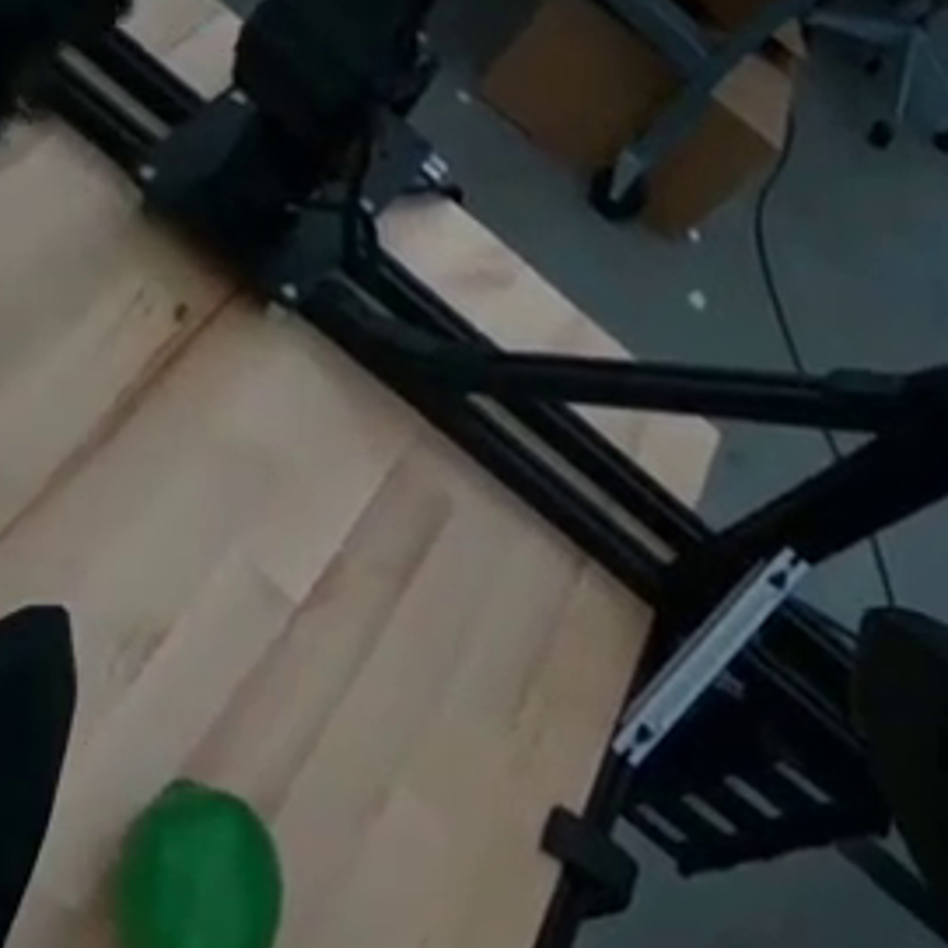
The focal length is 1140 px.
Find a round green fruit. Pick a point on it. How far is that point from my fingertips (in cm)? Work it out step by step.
Where the fingertips would meet: at (479, 666), depth ≈ 11.0 cm
Round green fruit: at (201, 865), depth ≈ 45.6 cm
Ahead = object depth − fingertip depth = 45.6 − 11.0 = 34.6 cm
Right of the fingertips ≈ -8.0 cm
Down from the fingertips ≈ 14.1 cm
Total distance = √(ahead² + right² + down²) = √(34.6² + (-8.0)² + 14.1²) = 38.2 cm
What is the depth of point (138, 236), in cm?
66.8
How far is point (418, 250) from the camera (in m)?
0.780
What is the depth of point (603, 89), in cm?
243.0
